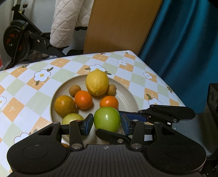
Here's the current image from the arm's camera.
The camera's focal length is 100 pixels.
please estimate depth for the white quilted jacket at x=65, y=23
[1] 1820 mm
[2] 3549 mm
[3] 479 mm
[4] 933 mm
3
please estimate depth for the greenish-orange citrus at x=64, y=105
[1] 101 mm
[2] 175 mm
2
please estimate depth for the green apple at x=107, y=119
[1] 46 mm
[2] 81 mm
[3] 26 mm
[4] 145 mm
4
